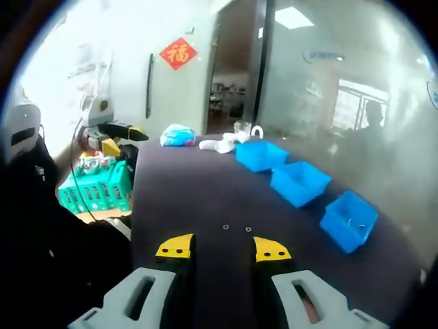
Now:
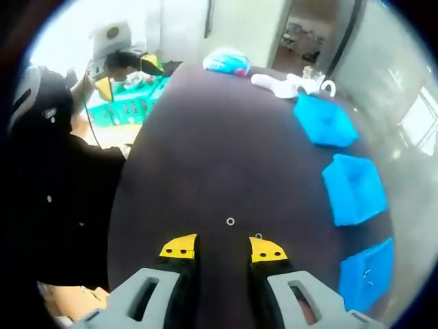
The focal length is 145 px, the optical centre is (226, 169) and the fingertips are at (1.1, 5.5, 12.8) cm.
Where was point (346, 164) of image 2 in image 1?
[285, 170]
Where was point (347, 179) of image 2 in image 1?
[291, 179]
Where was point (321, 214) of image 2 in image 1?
[282, 206]
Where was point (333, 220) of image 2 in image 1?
[293, 205]
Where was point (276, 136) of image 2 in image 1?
[230, 176]
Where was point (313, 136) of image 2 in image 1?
[254, 167]
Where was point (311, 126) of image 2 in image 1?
[250, 162]
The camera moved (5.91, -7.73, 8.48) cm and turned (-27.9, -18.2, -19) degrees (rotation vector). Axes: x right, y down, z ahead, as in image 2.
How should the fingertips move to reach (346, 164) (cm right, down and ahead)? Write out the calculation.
Same point in image 1: (285, 170)
Lens distortion: too large to triangulate
Depth by eye ≈ 21.4 cm
Right of the camera ≈ 23.6 cm
Down from the camera ≈ -1.0 cm
From the fingertips = (right, down, depth) - fingertips = (23.6, -1.0, 21.4) - (1.1, 5.5, 12.8) = (22.5, -6.5, 8.6) cm
Between the fingers? no
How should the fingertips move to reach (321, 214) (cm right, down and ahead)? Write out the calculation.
Same point in image 1: (282, 206)
Lens distortion: too large to triangulate
Depth by eye ≈ 19.1 cm
Right of the camera ≈ 15.5 cm
Down from the camera ≈ 7.4 cm
From the fingertips = (right, down, depth) - fingertips = (15.5, 7.4, 19.1) - (1.1, 5.5, 12.8) = (14.4, 1.9, 6.3) cm
Between the fingers? no
